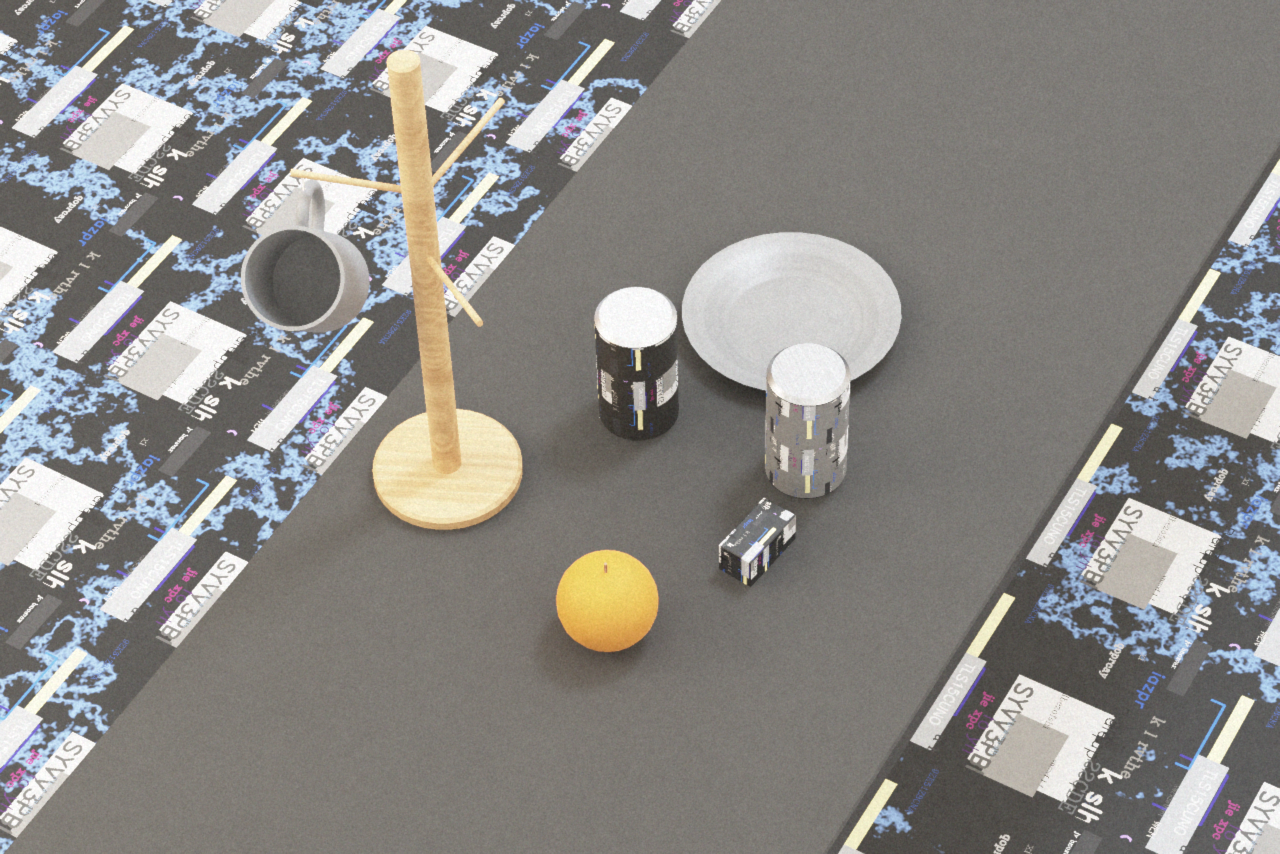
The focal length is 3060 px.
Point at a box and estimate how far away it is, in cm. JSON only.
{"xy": [757, 542], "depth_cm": 240.5}
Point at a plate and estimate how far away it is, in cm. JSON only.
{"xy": [789, 304], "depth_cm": 260.9}
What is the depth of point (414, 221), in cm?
226.2
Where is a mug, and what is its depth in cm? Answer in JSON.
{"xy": [305, 272], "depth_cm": 234.1}
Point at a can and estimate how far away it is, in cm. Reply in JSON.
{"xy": [807, 420], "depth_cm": 239.5}
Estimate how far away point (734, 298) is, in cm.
261.3
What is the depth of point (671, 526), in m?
2.458
